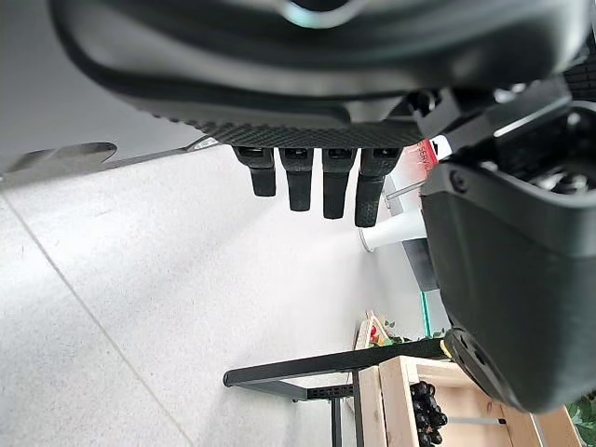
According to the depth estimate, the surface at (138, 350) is 49.1 centimeters from the camera.
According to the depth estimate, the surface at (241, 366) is 68.1 centimeters from the camera.
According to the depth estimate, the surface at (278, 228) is 104.9 centimeters from the camera.
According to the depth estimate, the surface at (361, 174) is 14.5 centimeters from the camera.
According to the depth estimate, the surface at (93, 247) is 48.4 centimeters from the camera.
